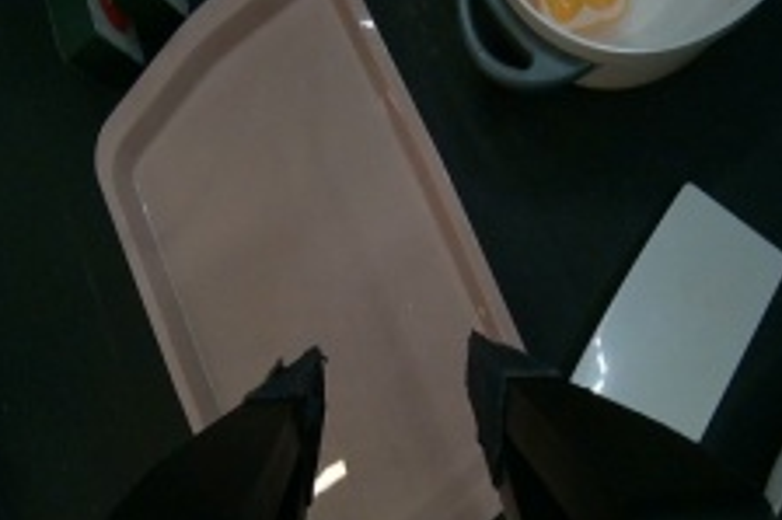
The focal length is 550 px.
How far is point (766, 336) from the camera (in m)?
0.218
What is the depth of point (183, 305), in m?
0.281
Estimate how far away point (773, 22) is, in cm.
21.8
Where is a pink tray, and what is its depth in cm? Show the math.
Position in the image: (270, 179)
Edges: (163, 345), (458, 211)
Size in pixels = sqrt((458 - 163)^2 + (345 - 211)^2) = 324 px
Actual size: about 15.2 cm
Depth = focal length * actual size / size in pixels = 550 * 15.2 / 324 = 25.8 cm
